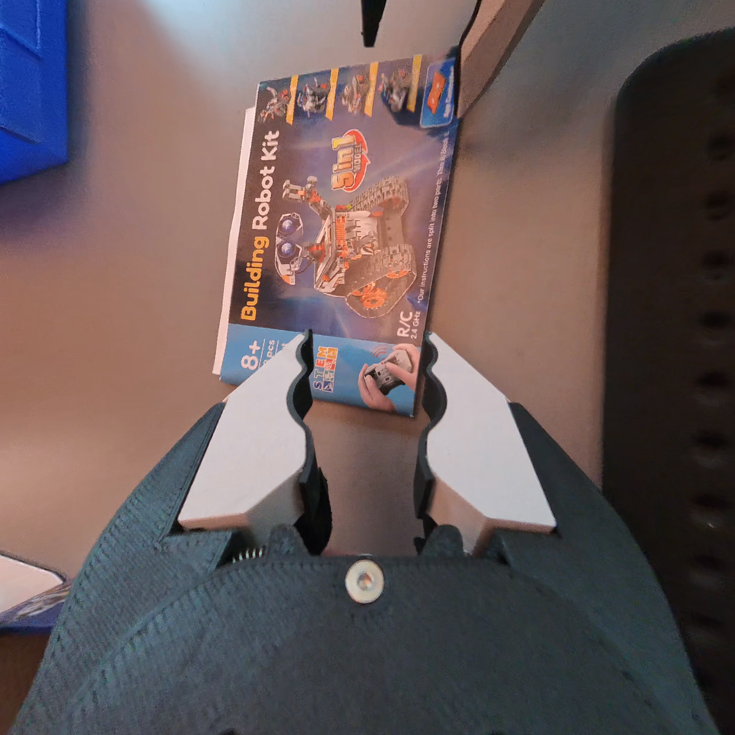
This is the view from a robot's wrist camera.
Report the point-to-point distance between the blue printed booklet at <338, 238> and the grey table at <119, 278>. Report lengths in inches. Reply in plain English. About 7.1 in, straight-line.
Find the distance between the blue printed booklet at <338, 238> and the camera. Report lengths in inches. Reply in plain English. The camera is 6.9 in from the blue printed booklet at <338, 238>.
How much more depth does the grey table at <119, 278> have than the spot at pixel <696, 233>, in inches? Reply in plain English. Just about 4.7 in.
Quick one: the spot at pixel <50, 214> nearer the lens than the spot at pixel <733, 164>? No.
